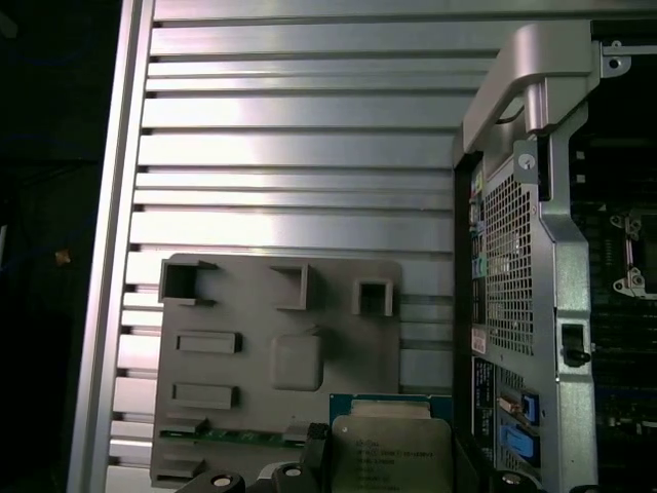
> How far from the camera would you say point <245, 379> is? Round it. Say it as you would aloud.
thirty-six centimetres
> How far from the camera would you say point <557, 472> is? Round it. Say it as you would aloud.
nineteen centimetres
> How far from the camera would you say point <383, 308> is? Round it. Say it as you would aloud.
thirty-four centimetres
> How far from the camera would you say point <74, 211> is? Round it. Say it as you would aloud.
one hundred twenty-seven centimetres
